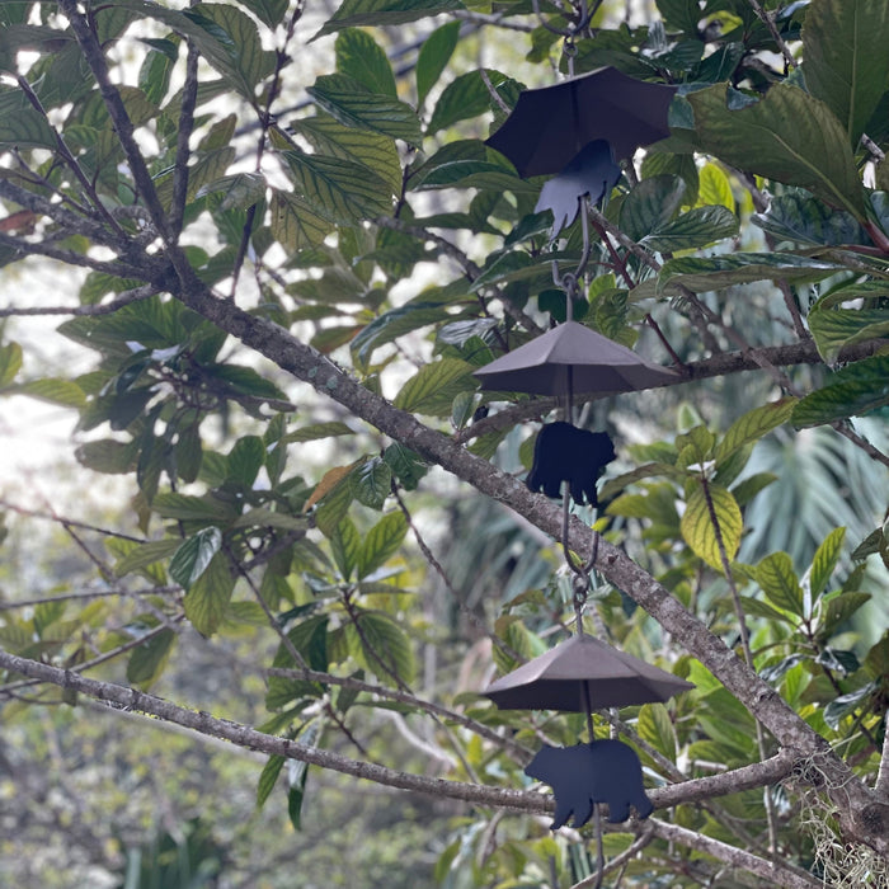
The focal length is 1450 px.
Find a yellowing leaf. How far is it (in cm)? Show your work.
Pixel: (710, 522)
Endpoints: (708, 484), (718, 570)
Size in the image = sqrt((718 - 708)**2 + (570 - 484)**2) = 87 px
Physical size ~ 7.0 cm
Distance = focal length * physical size / size in the image = 1450 * 7.0 / 87 = 116.7 cm
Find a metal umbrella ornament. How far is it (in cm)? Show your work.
Pixel: (579, 694)
Endpoints: (577, 584), (600, 884)
Size in the image = sqrt((600 - 577)**2 + (884 - 584)**2) = 301 px
Physical size ~ 16.0 cm
Distance = focal length * physical size / size in the image = 1450 * 16.0 / 301 = 77.1 cm
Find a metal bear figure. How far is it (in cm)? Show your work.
Pixel: (592, 780)
Endpoints: (526, 768), (644, 790)
Size in the image = sqrt((644 - 526)**2 + (790 - 768)**2) = 120 px
Physical size ~ 6.4 cm
Distance = focal length * physical size / size in the image = 1450 * 6.4 / 120 = 77.3 cm
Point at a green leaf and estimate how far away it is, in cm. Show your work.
Pixel: (742, 269)
Endpoints: (658, 277), (842, 266)
Size in the image = sqrt((842 - 658)**2 + (277 - 266)**2) = 184 px
Physical size ~ 10.6 cm
Distance = focal length * physical size / size in the image = 1450 * 10.6 / 184 = 83.5 cm
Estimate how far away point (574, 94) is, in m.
0.826
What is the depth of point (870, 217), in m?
0.865
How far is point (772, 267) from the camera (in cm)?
82.6
